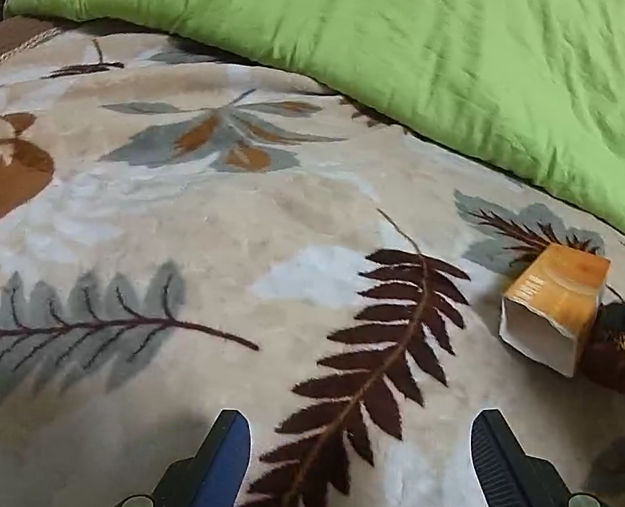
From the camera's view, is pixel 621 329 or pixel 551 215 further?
pixel 551 215

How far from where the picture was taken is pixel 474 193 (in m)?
0.335

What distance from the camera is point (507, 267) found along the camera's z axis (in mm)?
272

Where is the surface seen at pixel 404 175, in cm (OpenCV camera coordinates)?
(6.6, -5.8, 31.8)

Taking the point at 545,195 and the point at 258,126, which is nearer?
the point at 258,126

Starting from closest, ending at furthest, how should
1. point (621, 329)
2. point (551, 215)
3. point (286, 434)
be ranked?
1. point (286, 434)
2. point (621, 329)
3. point (551, 215)

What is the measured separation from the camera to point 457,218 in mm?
298

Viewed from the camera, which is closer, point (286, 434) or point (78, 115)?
point (286, 434)

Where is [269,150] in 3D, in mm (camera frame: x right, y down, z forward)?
(-29, -69, 289)

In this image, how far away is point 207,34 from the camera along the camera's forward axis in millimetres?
372

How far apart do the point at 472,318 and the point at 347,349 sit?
0.262ft

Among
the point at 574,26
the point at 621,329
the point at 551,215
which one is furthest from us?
the point at 574,26

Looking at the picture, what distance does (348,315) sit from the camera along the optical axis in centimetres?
20.1

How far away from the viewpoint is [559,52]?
1.283ft

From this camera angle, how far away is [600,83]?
39.1cm

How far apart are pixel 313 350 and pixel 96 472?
0.326 ft

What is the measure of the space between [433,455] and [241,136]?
0.758 feet

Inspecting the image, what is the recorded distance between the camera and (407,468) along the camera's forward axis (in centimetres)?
15.4

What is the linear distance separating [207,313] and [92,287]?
0.054 meters

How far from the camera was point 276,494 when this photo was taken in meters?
0.134

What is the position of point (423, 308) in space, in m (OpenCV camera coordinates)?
(0.057, 0.028, 0.220)

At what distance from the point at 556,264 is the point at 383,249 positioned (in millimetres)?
110
